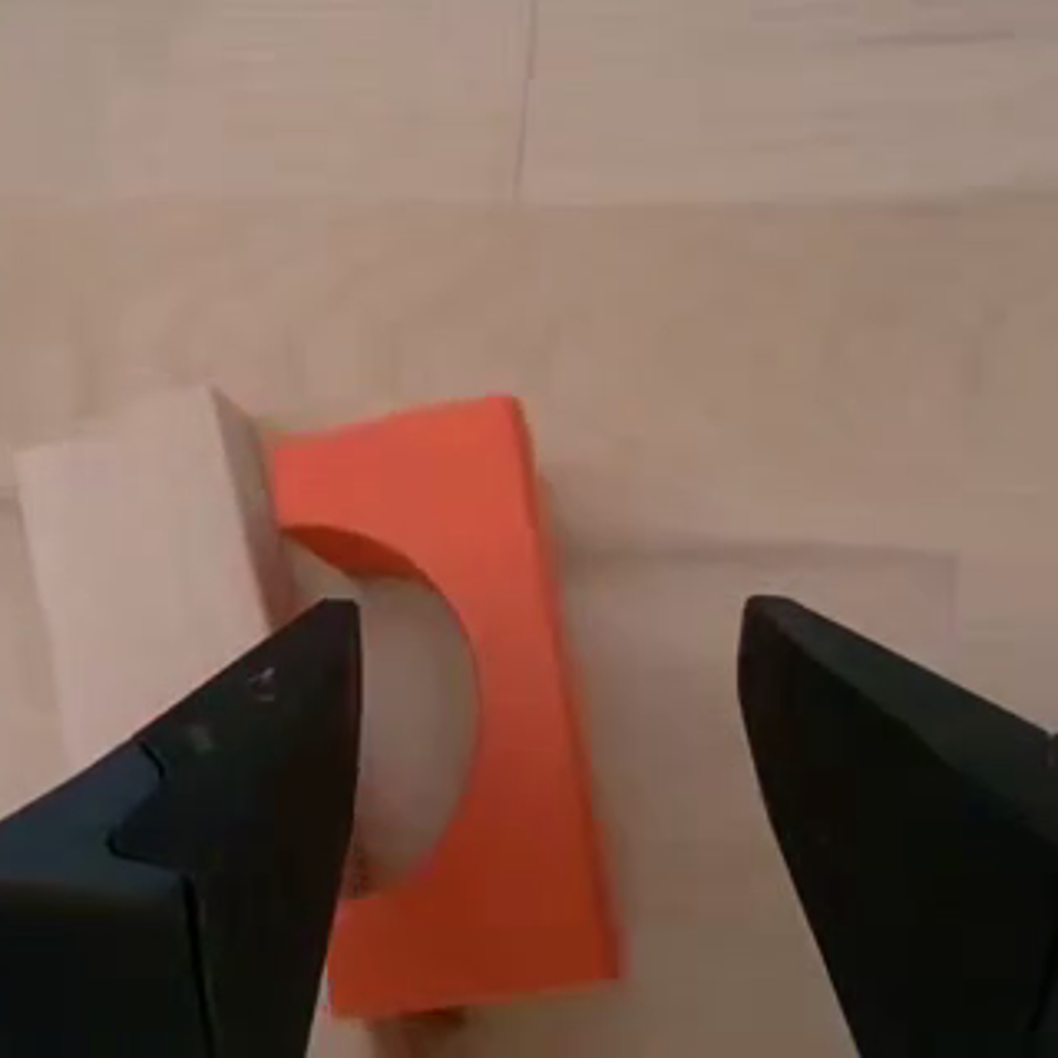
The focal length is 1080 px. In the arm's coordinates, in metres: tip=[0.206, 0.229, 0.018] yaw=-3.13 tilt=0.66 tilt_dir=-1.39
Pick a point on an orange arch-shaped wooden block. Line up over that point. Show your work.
Orange arch-shaped wooden block: pixel (527, 712)
Spot straight below the gripper: (541, 660)
Offset right in the picture ≈ -0.001 m
Offset up in the picture ≈ -0.005 m
Picture right, in the arm's axes = (cos(yaw), sin(yaw)) = (cos(-3.13), sin(-3.13)) = (-1.000, -0.012)
Picture up, in the arm's axes = (-sin(yaw), cos(yaw)) = (0.012, -1.000)
Move = offset right · picture right + offset up · picture up = -0.001 · (-1.000, -0.012) + (-0.005) · (0.012, -1.000) = (0.001, 0.005) m
Goal = tip + move = (0.206, 0.229) + (0.001, 0.005) = (0.207, 0.234) m
Distance to move = √(0.001² + 0.005²) = 0.005 m
Already lined up (within 0.02 m)? 0.005 < 0.02, so yes
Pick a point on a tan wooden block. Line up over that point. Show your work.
Tan wooden block: pixel (143, 570)
Spot straight below the gripper: (541, 660)
Offset right in the picture ≈ -0.049 m
Offset up in the picture ≈ 0.014 m
Picture right, in the arm's axes = (cos(yaw), sin(yaw)) = (cos(-3.13), sin(-3.13)) = (-1.000, -0.012)
Picture up, in the arm's axes = (-sin(yaw), cos(yaw)) = (0.012, -1.000)
Move = offset right · picture right + offset up · picture up = -0.049 · (-1.000, -0.012) + 0.014 · (0.012, -1.000) = (0.049, -0.013) m
Goal = tip + move = (0.206, 0.229) + (0.049, -0.013) = (0.255, 0.216) m
Distance to move = √(0.049² + (-0.013)²) = 0.051 m
Already lined up (within 0.02 m)? 0.051 ≥ 0.02, so no
